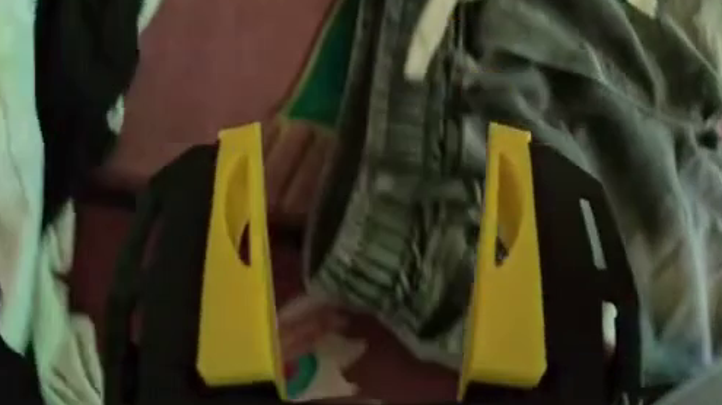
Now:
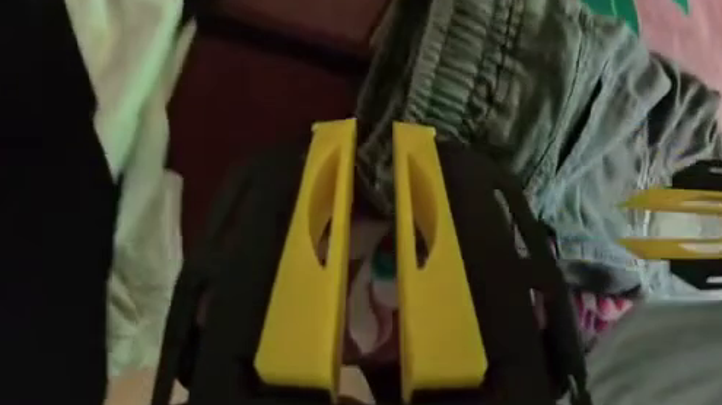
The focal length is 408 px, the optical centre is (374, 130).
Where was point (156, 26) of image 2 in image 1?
[22, 243]
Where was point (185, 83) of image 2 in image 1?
[83, 248]
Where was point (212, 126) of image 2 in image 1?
[109, 282]
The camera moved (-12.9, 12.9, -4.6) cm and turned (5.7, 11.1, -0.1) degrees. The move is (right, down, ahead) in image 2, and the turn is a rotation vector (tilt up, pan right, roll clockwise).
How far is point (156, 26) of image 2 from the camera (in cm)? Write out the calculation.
Same point in image 1: (22, 243)
Lens distortion: too large to triangulate
Depth by eye ≈ 17.4 cm
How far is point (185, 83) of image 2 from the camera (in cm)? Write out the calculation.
Same point in image 1: (83, 248)
Lens distortion: too large to triangulate
Depth by eye ≈ 22.6 cm
